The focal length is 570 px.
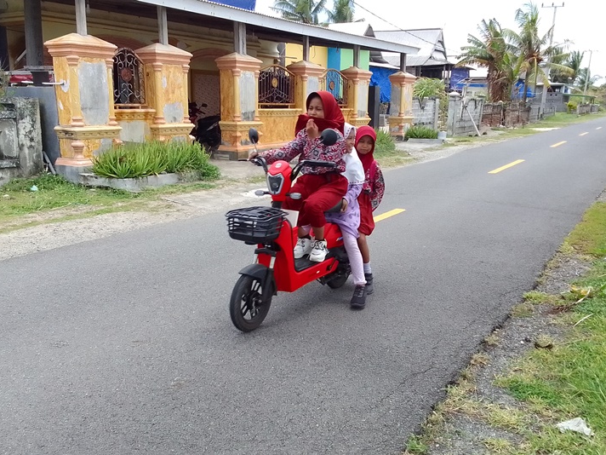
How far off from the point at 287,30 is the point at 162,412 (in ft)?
43.4

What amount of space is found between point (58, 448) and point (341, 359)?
1734mm

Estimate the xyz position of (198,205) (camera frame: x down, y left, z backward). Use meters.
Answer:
(-0.34, 1.63, -9.00)

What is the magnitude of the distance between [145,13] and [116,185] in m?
6.54

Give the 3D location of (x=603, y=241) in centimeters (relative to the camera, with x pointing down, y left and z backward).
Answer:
(16, -349, -659)

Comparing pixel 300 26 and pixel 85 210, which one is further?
pixel 300 26

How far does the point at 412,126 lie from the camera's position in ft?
72.5

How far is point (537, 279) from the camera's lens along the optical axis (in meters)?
5.43

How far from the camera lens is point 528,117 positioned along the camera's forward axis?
38.9 metres

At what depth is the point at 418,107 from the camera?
23.8 metres

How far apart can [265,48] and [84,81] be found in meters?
10.3

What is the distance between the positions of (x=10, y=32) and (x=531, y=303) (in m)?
12.9

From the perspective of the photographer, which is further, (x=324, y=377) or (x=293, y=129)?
(x=293, y=129)

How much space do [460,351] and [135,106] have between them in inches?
368

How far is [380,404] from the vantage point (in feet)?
10.5

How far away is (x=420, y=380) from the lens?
11.4ft

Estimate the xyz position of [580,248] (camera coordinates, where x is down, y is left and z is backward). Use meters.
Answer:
(0.24, -3.14, -6.43)

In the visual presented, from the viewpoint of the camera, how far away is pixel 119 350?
3.83 m

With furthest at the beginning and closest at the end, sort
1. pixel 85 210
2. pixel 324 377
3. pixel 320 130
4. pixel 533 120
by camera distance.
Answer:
pixel 533 120 → pixel 85 210 → pixel 320 130 → pixel 324 377

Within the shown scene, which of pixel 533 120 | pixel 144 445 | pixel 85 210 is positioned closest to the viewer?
pixel 144 445

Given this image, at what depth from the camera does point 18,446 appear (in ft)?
9.16

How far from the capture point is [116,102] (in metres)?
11.4

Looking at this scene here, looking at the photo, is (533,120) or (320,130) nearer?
(320,130)
